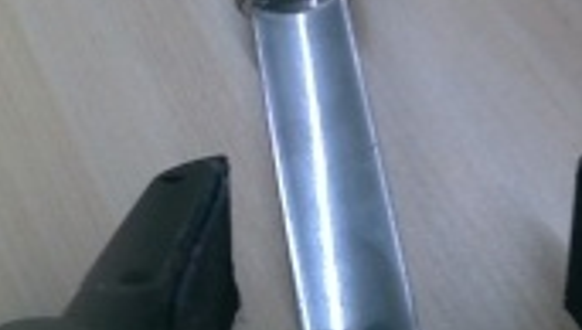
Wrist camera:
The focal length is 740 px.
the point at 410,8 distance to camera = 0.137 m
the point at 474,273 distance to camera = 0.118 m
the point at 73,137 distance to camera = 0.138 m
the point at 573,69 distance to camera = 0.127 m
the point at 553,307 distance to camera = 0.114 m
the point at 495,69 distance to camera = 0.130 m
